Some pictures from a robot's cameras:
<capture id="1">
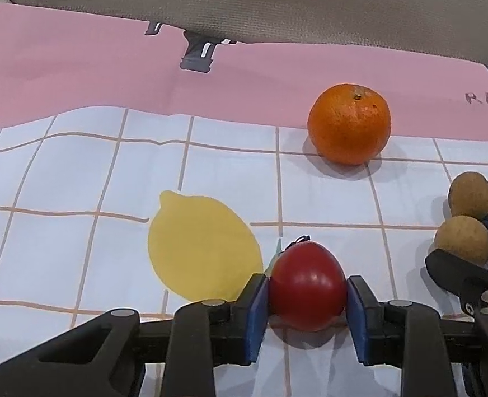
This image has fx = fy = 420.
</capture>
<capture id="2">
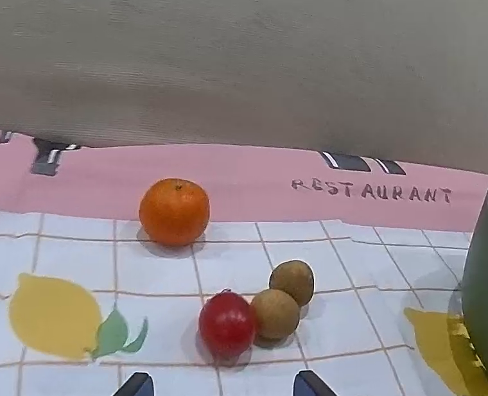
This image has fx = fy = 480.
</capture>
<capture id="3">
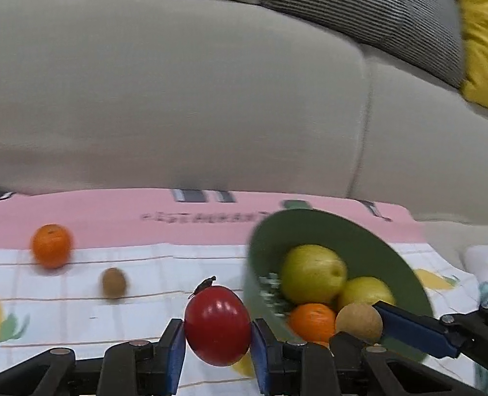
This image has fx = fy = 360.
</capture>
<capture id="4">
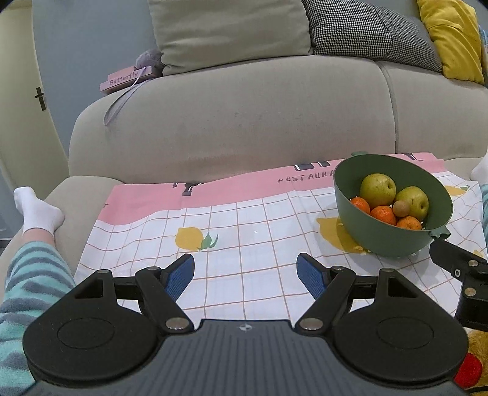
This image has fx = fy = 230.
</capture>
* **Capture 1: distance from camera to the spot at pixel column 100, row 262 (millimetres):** 173
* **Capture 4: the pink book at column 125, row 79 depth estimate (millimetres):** 540
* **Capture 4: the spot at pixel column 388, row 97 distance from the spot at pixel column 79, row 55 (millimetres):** 1055
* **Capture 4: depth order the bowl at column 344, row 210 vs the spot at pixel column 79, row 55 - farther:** spot at pixel column 79, row 55
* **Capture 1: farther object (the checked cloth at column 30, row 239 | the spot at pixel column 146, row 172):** spot at pixel column 146, row 172
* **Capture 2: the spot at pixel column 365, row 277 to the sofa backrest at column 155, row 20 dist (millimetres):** 274
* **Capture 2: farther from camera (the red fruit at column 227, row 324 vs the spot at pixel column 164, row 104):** spot at pixel column 164, row 104
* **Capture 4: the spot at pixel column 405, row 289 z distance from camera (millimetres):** 71
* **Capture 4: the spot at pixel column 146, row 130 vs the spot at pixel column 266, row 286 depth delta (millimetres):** 244
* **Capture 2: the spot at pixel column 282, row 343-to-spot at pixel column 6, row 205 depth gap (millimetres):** 41
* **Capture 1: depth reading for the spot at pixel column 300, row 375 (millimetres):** 146
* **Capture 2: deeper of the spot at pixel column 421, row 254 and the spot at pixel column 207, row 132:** spot at pixel column 207, row 132
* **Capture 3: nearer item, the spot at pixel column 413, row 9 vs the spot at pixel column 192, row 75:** spot at pixel column 192, row 75
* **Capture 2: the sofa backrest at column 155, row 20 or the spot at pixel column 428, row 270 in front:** spot at pixel column 428, row 270
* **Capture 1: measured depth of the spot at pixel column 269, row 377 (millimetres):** 146
